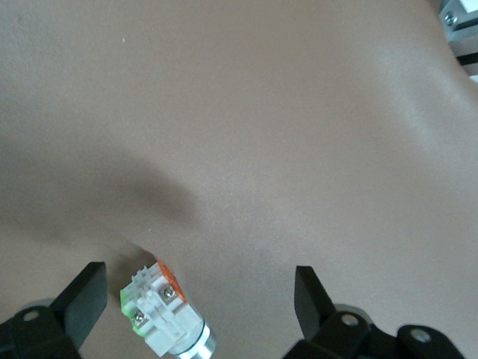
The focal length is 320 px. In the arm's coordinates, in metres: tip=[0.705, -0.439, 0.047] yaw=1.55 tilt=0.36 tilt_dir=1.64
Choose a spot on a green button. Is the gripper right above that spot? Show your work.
Green button: pixel (162, 318)
Going straight down, the gripper lands at: (181, 257)
Error right in the picture: about -0.019 m
Error up in the picture: about -0.018 m
Picture right, in the arm's axes = (cos(yaw), sin(yaw)) = (cos(1.55), sin(1.55)) = (0.021, 1.000)
Picture up, in the arm's axes = (-sin(yaw), cos(yaw)) = (-1.000, 0.021)
Move = error right * picture right + error up * picture up = -0.019 * (0.021, 1.000) + (-0.018) * (-1.000, 0.021) = (0.018, -0.019) m
New position = tip + move = (0.705, -0.439) + (0.018, -0.019) = (0.723, -0.458) m
Length of the move = sqrt(0.018^2 + (-0.019)^2) = 0.026 m
Lined up (within 0.02 m)? 0.026 >= 0.02, so no
